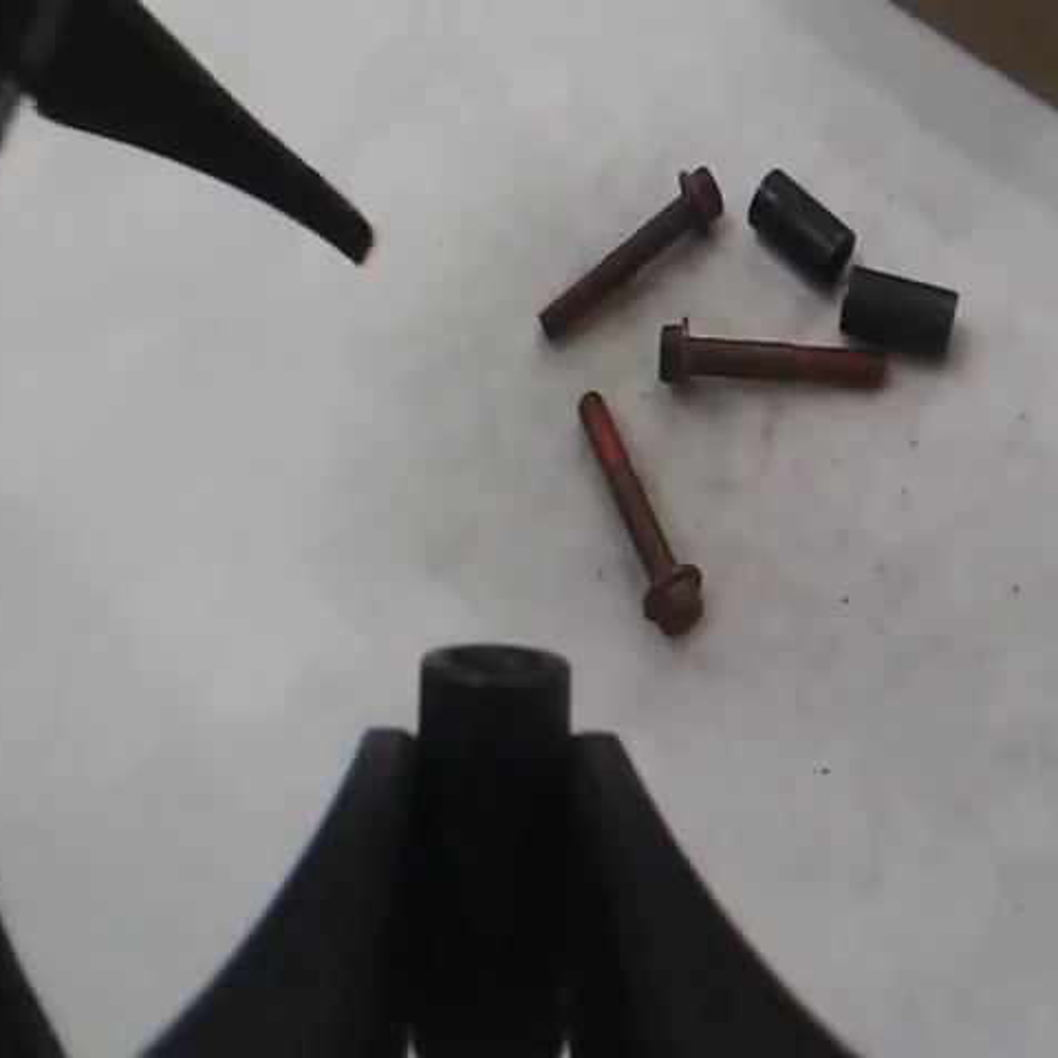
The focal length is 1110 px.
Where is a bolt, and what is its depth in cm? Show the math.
Position in the image: (699, 208)
Endpoints: (555, 340), (714, 181)
Span in the image = √((714 - 555)² + (340 - 181)²) = 225 px
Actual span ≈ 7.3 cm
Distance = focal length · actual span / span in the image = 1110 · 7.3 / 225 = 36.0 cm
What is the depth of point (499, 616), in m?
0.341
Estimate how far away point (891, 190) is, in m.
0.364
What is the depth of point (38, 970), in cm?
33.4
